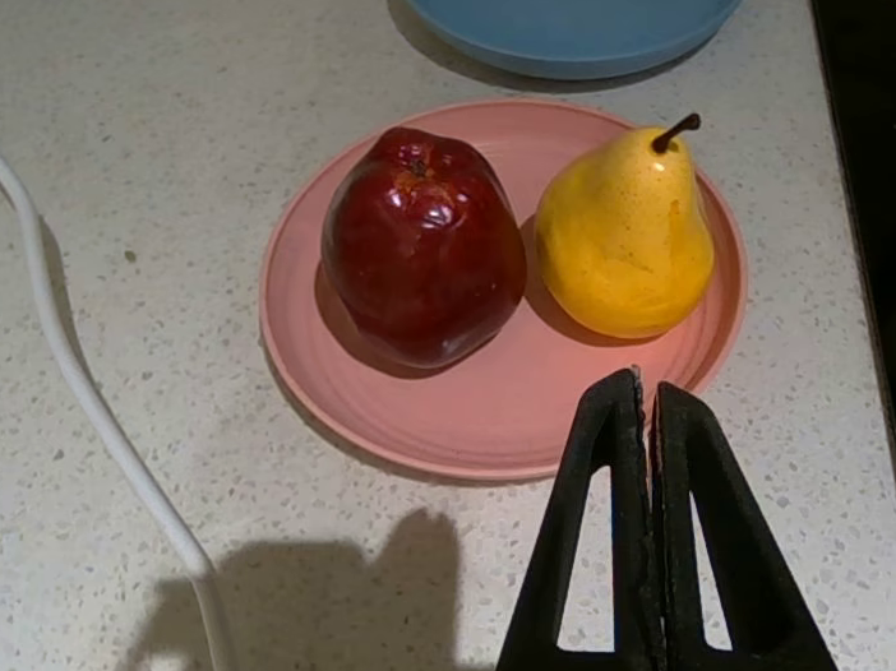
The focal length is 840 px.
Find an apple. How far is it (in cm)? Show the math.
Location: (420, 235)
Endpoints: (368, 154), (482, 344)
Size in the image = sqrt((482 - 368)**2 + (344 - 154)**2) = 222 px
Physical size ~ 7.4 cm
Depth = focal length * physical size / size in the image = 840 * 7.4 / 222 = 28.0 cm
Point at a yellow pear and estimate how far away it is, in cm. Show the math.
Location: (624, 241)
Endpoints: (612, 139), (634, 338)
Size in the image = sqrt((634 - 612)**2 + (338 - 139)**2) = 200 px
Physical size ~ 7.2 cm
Depth = focal length * physical size / size in the image = 840 * 7.2 / 200 = 30.2 cm
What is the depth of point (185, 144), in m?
0.391
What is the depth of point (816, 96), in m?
0.426
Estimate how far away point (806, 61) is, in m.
0.440
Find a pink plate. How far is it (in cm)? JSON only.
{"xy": [471, 420], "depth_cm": 31.5}
